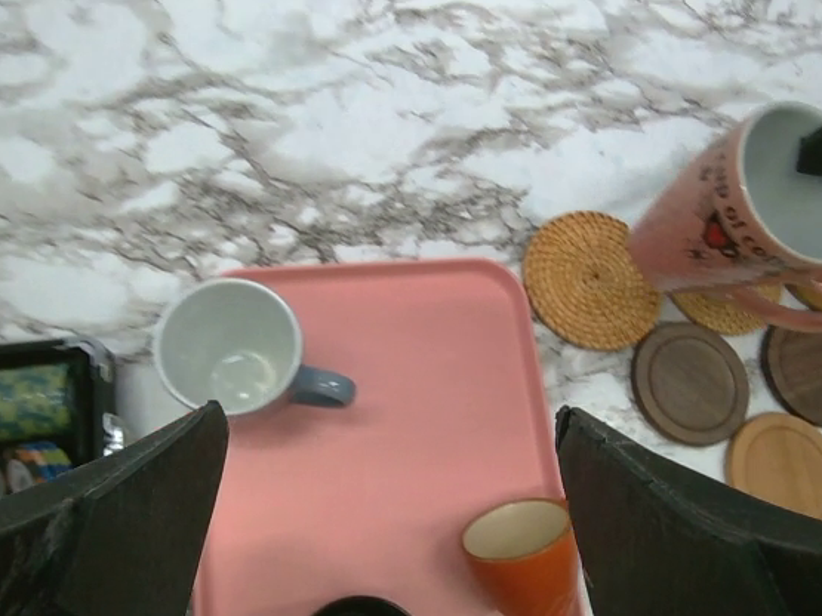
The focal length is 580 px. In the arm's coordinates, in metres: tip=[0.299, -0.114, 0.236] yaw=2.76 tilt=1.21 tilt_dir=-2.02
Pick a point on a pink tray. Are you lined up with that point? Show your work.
Pink tray: at (344, 502)
Spot straight below the gripper: (348, 492)
Gap right in the image ≈ -0.002 m
Gap up in the image ≈ -0.006 m
Image right, in the arm's axes = (cos(yaw), sin(yaw)) = (cos(2.76), sin(2.76)) = (-0.928, 0.372)
Image up, in the arm's axes = (-sin(yaw), cos(yaw)) = (-0.372, -0.928)
Move = gap right · image right + gap up · image up = -0.002 · (-0.928, 0.372) + (-0.006) · (-0.372, -0.928) = (0.004, 0.005) m
New position = tip + move = (0.299, -0.114) + (0.004, 0.005) = (0.303, -0.109) m
Length of the move = √(0.004² + 0.005²) = 0.006 m
Lined up (within 0.02 m)? 0.006 < 0.02, so yes
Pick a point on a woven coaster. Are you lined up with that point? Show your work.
Woven coaster: at (587, 289)
Spot straight below the gripper: (348, 492)
Gap right in the image ≈ 0.165 m
Gap up in the image ≈ 0.142 m
Image right, in the arm's axes = (cos(yaw), sin(yaw)) = (cos(2.76), sin(2.76)) = (-0.928, 0.372)
Image up, in the arm's axes = (-sin(yaw), cos(yaw)) = (-0.372, -0.928)
Move = gap right · image right + gap up · image up = 0.165 · (-0.928, 0.372) + 0.142 · (-0.372, -0.928) = (-0.206, -0.070) m
New position = tip + move = (0.299, -0.114) + (-0.206, -0.070) = (0.093, -0.184) m
Length of the move = √((-0.206)² + (-0.070)²) = 0.218 m
Lined up (within 0.02 m)? 0.218 ≥ 0.02, so no
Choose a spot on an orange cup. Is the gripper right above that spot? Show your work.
Orange cup: at (519, 547)
Spot straight below the gripper: (348, 492)
Gap right in the image ≈ 0.092 m
Gap up in the image ≈ -0.032 m
Image right, in the arm's axes = (cos(yaw), sin(yaw)) = (cos(2.76), sin(2.76)) = (-0.928, 0.372)
Image up, in the arm's axes = (-sin(yaw), cos(yaw)) = (-0.372, -0.928)
Move = gap right · image right + gap up · image up = 0.092 · (-0.928, 0.372) + (-0.032) · (-0.372, -0.928) = (-0.073, 0.064) m
New position = tip + move = (0.299, -0.114) + (-0.073, 0.064) = (0.226, -0.050) m
Length of the move = √((-0.073)² + 0.064²) = 0.097 m
Lined up (within 0.02 m)? 0.097 ≥ 0.02, so no
